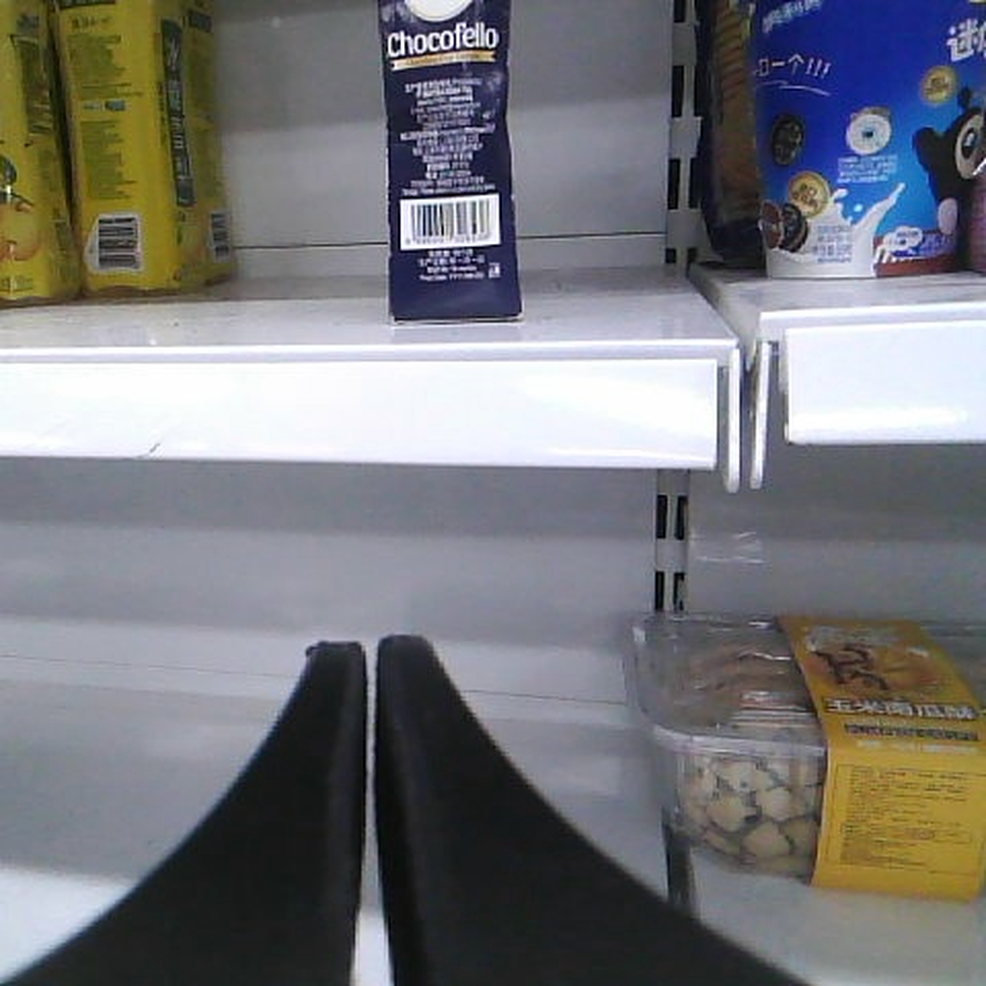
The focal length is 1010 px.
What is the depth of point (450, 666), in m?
0.680
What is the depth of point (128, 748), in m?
0.672
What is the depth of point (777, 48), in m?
0.366
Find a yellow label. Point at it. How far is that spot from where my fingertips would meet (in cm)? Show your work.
Where the fingertips would meet: at (360, 713), depth ≈ 12.0 cm
Yellow label: at (917, 754), depth ≈ 44.8 cm
Ahead = object depth - fingertip depth = 44.8 - 12.0 = 32.8 cm
Right of the fingertips ≈ 24.5 cm
Down from the fingertips ≈ 9.9 cm
Straight-line distance = sqrt(ahead^2 + right^2 + down^2) = sqrt(32.8^2 + 24.5^2 + 9.9^2) = 42.1 cm
